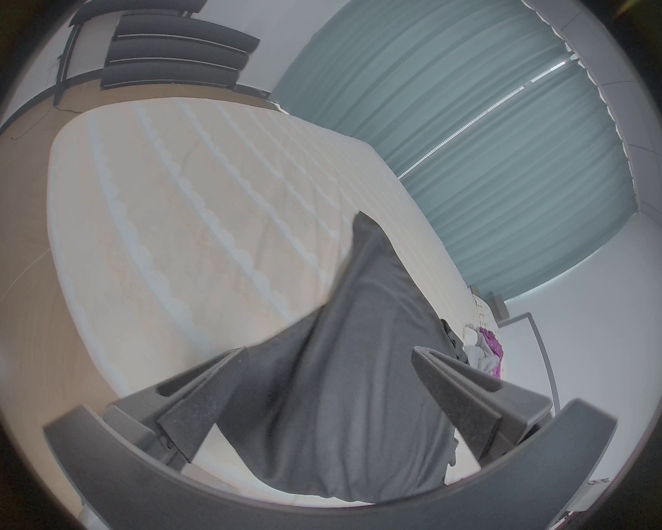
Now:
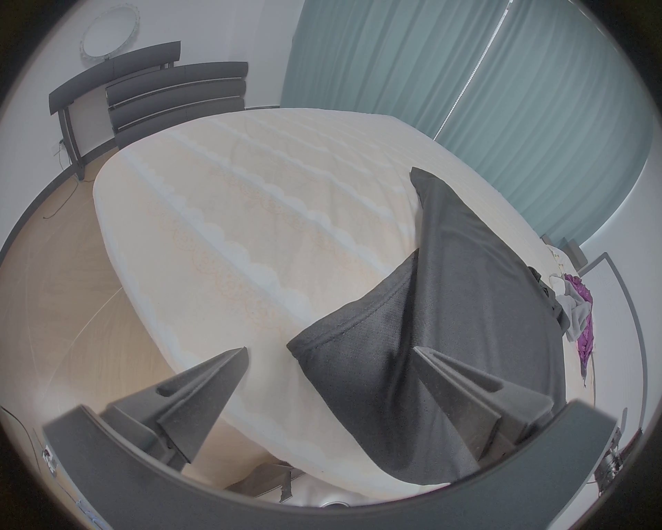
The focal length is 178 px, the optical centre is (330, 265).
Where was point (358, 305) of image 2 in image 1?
[255, 350]
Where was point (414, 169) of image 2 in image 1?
[360, 213]
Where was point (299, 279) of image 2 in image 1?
[209, 318]
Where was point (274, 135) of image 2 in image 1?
[236, 145]
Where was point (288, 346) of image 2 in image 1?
hidden
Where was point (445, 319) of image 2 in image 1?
[333, 368]
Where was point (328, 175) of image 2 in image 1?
[269, 208]
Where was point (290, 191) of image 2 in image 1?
[225, 222]
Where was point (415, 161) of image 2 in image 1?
[367, 203]
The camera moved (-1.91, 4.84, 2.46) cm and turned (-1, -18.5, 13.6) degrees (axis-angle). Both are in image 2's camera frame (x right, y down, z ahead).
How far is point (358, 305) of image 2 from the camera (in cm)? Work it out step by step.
In image 1: (255, 350)
Lens distortion: too large to triangulate
Depth by eye ≈ 12.2 cm
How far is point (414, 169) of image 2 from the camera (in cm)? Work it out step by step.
In image 1: (360, 213)
Lens distortion: too large to triangulate
Depth by eye ≈ 31.5 cm
